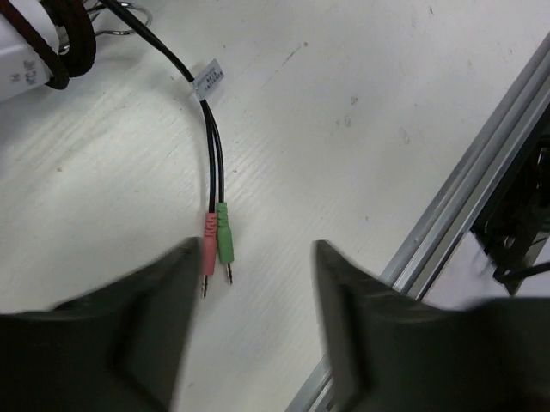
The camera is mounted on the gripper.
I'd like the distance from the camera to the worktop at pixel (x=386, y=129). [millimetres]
237 millimetres

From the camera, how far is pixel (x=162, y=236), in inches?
7.0 inches

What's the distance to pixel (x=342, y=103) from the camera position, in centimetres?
21.9 centimetres

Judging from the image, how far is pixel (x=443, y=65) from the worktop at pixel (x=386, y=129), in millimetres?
77 millimetres

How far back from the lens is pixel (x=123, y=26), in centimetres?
16.0 centimetres

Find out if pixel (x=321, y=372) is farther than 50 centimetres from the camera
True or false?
False

